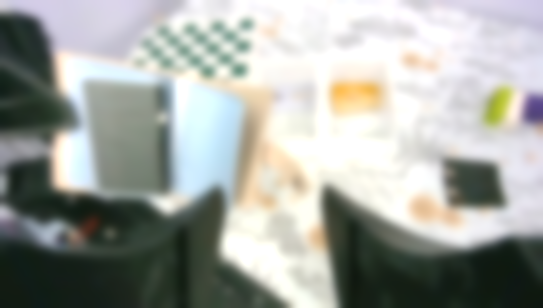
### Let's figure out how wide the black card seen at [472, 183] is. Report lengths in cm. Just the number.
8.5

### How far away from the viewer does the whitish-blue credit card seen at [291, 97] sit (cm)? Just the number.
55.4

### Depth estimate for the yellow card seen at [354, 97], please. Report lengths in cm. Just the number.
53.5

